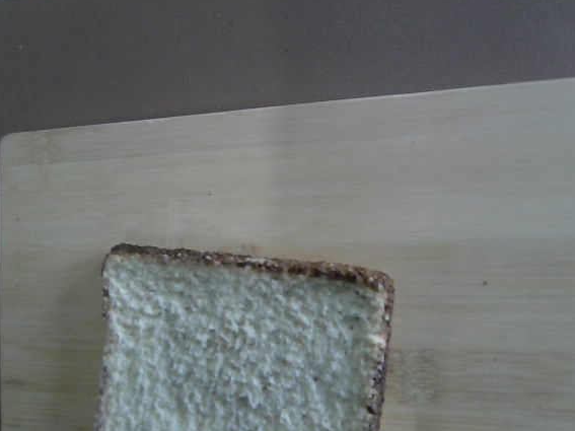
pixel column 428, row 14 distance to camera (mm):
187
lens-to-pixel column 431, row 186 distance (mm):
170
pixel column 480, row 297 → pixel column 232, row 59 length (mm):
140
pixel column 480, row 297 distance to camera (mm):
164
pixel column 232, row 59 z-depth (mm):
205
